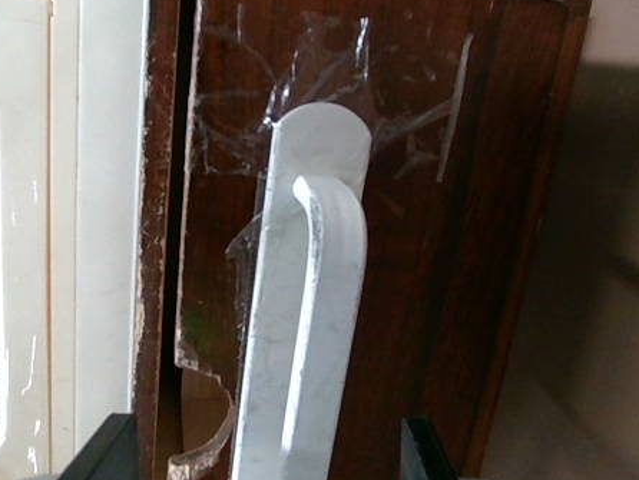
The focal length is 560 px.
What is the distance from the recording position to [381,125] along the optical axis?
16.8 cm

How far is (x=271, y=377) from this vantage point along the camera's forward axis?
0.17 meters

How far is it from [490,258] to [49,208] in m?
0.23

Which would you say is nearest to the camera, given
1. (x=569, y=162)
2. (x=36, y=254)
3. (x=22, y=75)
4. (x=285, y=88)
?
(x=285, y=88)

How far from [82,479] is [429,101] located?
0.445 feet

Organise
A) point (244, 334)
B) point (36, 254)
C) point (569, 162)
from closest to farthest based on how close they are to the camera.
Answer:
point (244, 334), point (36, 254), point (569, 162)

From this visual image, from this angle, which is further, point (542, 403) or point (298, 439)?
point (542, 403)

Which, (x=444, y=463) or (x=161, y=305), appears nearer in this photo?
(x=444, y=463)

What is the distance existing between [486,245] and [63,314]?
222 millimetres

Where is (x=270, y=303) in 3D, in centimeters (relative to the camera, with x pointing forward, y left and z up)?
(16.6, 1.5, -1.9)

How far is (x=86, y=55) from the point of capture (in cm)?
24.2

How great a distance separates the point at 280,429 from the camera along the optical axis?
0.17 m

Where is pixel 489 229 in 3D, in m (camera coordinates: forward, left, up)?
(0.303, -0.092, 0.005)

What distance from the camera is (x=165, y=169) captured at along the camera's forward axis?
0.835 ft

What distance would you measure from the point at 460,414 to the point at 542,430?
1.99 inches

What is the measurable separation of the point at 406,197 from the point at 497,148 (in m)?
0.11

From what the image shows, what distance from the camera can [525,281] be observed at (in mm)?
319

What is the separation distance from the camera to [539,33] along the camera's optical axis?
0.28 m

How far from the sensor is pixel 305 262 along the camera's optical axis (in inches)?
6.45

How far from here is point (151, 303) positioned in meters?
0.27

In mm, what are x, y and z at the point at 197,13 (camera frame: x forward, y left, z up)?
(145, 33, 60)

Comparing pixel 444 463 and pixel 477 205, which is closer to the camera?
pixel 444 463

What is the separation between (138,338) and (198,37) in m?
0.17
